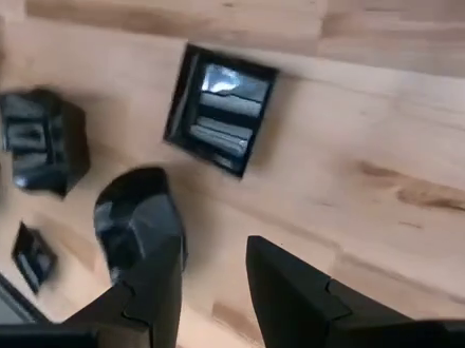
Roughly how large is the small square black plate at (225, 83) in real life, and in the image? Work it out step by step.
Real size ~ 6.1 cm
Edges: (200, 157), (233, 57)
Size in pixels = sqrt((233 - 200)**2 + (157 - 57)**2) = 105 px
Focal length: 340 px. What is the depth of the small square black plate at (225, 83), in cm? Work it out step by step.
Distance from the camera = focal length * real size / size in pixels = 340 * 6.1 / 105 = 19.8 cm
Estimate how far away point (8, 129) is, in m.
0.33
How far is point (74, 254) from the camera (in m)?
0.34
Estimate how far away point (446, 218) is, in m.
0.15
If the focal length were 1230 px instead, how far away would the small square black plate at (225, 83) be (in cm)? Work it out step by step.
Distance from the camera = focal length * real size / size in pixels = 1230 * 6.1 / 105 = 71.5 cm
